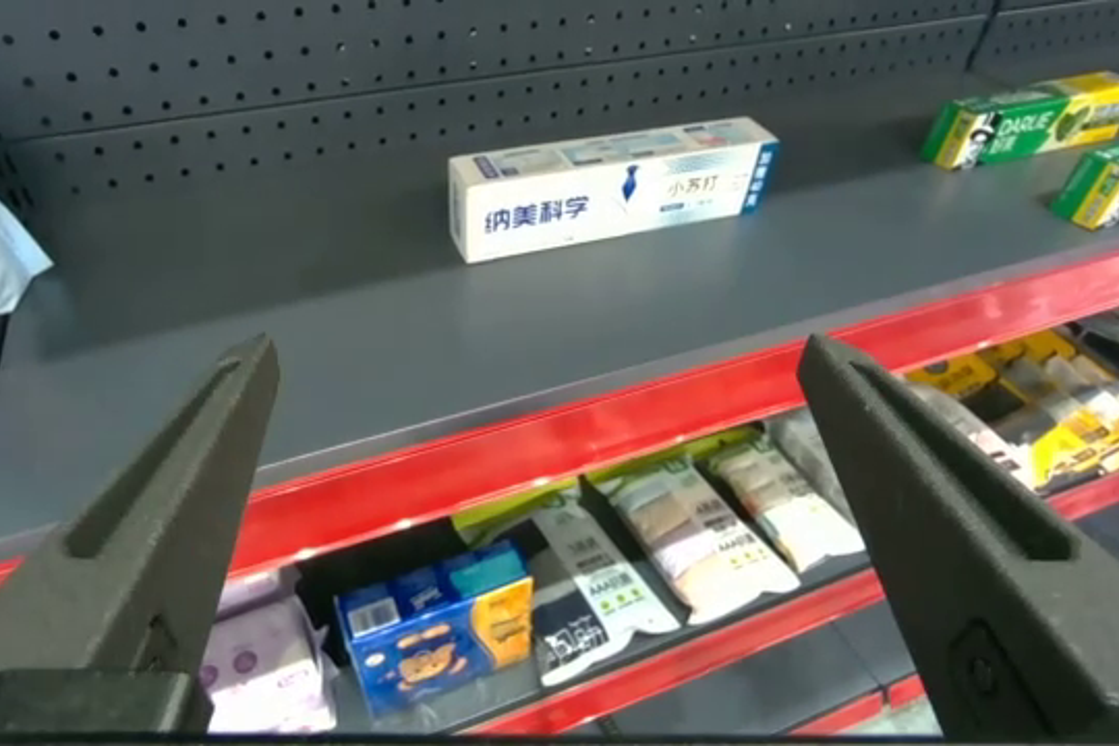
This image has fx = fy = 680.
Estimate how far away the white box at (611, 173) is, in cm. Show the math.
Real size ≈ 6.7 cm
Edges: (606, 134), (621, 235)
Size in the image = sqrt((621 - 606)^2 + (235 - 134)^2) = 102 px
Distance from the camera = focal length * real size / size in the image = 680 * 6.7 / 102 = 44.7 cm
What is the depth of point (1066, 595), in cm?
7.6
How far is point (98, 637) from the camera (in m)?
0.067
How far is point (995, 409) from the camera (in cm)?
87.4
